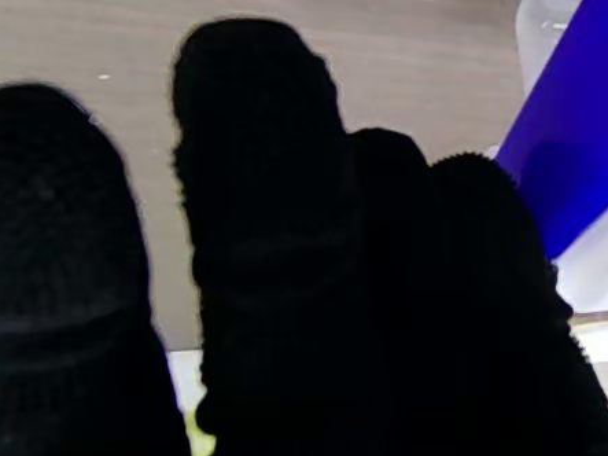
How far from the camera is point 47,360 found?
2.75 inches

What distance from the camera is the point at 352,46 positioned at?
0.188 meters

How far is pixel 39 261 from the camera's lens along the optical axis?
0.066 m

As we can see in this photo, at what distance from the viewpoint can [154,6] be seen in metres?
0.168

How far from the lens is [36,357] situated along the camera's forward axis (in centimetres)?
7.0

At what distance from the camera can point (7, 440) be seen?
72 millimetres

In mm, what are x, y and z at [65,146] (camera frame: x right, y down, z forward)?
(-19, -7, 65)

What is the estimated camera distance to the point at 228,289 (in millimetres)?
71

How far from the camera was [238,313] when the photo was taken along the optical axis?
0.071 m

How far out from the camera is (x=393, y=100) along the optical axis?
0.703 ft
